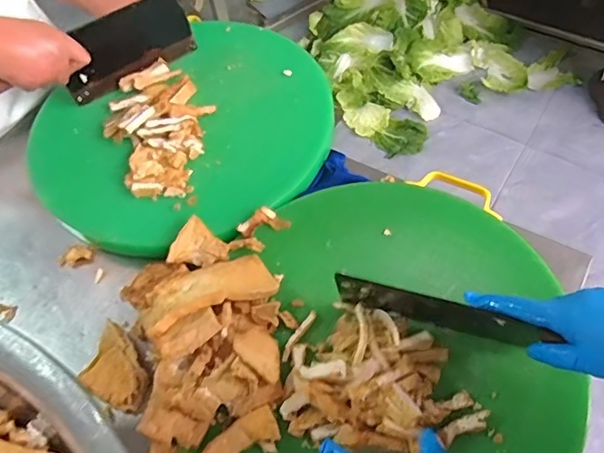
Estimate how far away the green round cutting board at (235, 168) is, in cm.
67.4
